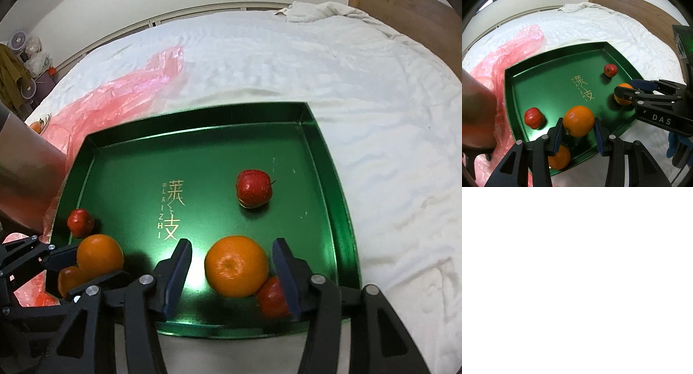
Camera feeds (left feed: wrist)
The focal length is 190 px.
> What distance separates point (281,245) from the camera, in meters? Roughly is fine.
0.10m
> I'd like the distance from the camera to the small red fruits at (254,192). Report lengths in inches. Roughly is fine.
6in
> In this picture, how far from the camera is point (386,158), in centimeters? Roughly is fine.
16cm
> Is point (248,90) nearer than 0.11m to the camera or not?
no
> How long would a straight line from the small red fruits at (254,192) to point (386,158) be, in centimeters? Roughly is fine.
16cm
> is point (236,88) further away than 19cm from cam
yes
